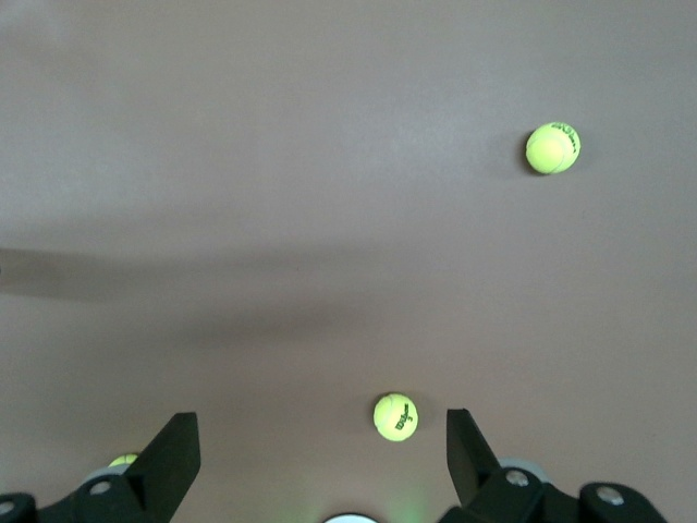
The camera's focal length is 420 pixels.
1. I'd like to know which is nearer the camera: pixel (659, 92) or pixel (630, 459).
pixel (659, 92)
2. Depth estimate for pixel (97, 107), please.
24.5 inches
3. At what distance from the camera does pixel (559, 318) appear?
25.6 inches
4. Depth to pixel (32, 367), please.
28.0 inches
5. Taking 40 inches as the threshold, is pixel (139, 107) beyond it from the camera? Answer yes or no.
no
6. Distance of pixel (223, 178) from the lens?
25.0 inches
7. Can you estimate how far pixel (97, 107) is from pixel (630, 459)?
39.7 inches
